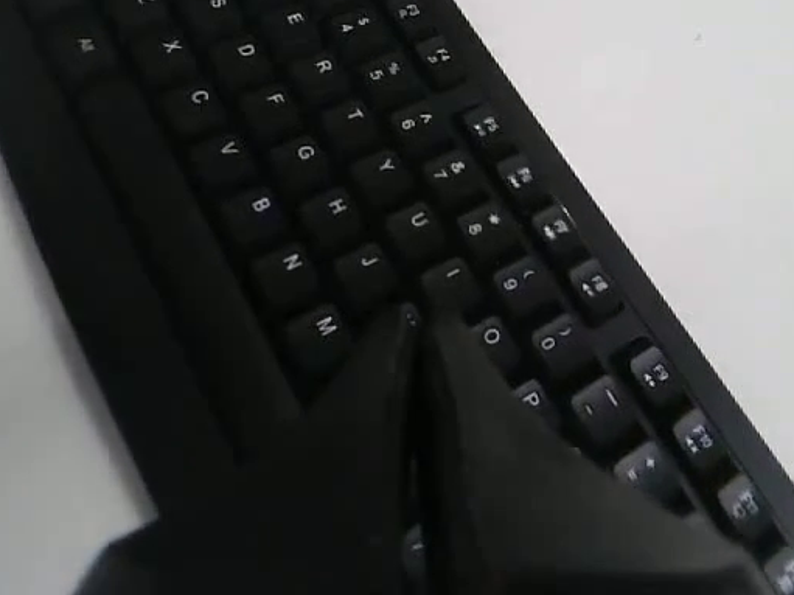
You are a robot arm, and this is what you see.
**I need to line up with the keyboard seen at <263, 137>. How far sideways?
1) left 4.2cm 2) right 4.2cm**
1

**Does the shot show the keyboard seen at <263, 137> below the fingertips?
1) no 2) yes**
1

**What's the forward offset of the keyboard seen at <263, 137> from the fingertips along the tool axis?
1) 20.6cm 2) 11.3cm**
2

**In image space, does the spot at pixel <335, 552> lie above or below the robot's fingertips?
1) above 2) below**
2

